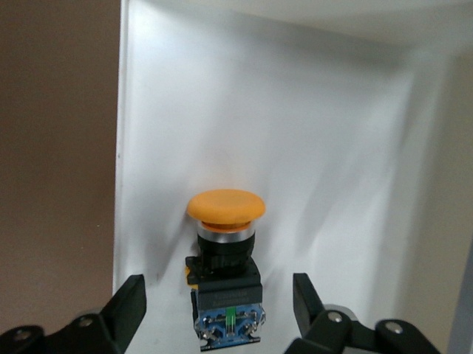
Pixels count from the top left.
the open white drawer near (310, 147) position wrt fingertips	Right 6 centimeters, then up 8 centimeters, then forward 2 centimeters.
